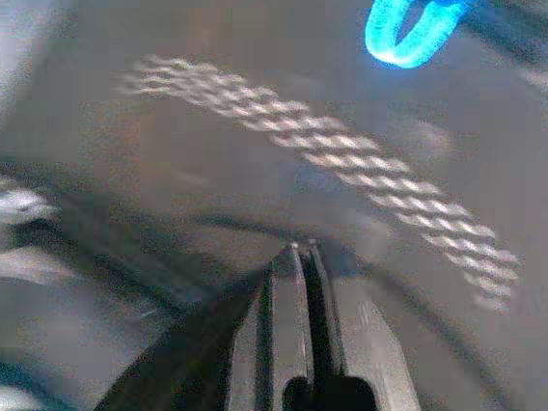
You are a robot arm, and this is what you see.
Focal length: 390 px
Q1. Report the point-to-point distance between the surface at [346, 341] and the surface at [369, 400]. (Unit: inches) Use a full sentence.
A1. The vector from the surface at [346, 341] to the surface at [369, 400] has a length of 0.4 inches.

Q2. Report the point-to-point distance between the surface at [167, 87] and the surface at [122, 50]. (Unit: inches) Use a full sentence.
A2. The vector from the surface at [167, 87] to the surface at [122, 50] has a length of 1.7 inches.

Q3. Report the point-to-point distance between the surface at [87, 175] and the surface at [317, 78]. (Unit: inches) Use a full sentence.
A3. The vector from the surface at [87, 175] to the surface at [317, 78] has a length of 6.9 inches.

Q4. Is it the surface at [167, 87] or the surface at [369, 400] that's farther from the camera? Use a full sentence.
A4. For the surface at [167, 87] versus the surface at [369, 400], the deeper object is the surface at [167, 87].

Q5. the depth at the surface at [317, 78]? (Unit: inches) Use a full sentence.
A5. By my estimate, the surface at [317, 78] is 9.6 inches from the camera.

